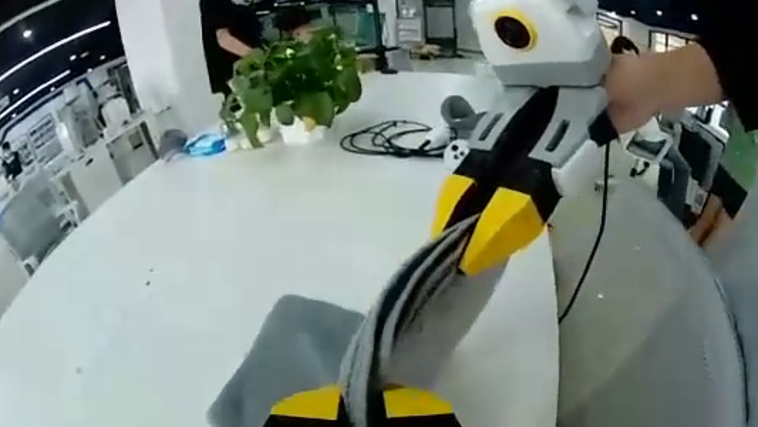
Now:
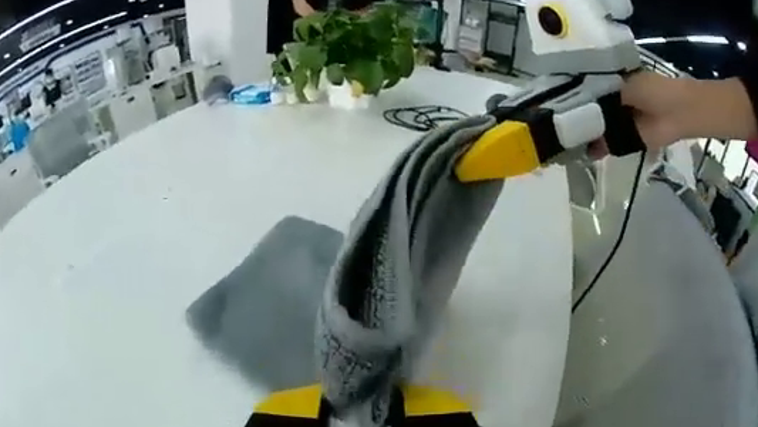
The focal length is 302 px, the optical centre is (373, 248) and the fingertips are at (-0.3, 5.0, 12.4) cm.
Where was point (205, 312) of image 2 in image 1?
[226, 410]
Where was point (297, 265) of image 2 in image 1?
[302, 348]
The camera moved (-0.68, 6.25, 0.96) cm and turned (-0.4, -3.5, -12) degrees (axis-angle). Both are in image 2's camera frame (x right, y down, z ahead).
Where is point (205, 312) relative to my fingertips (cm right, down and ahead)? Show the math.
Match in image 1: (226, 410)
Lens distortion: too large to triangulate
Depth: about 25.6 cm
Right of the camera: about -16.3 cm
Down from the camera: about 6.2 cm
Offset = (right, down, depth) - fingertips = (-16.3, 6.2, 25.6) - (-0.3, 5.0, 12.4) = (-16.0, 1.2, 13.2) cm
Between the fingers? no
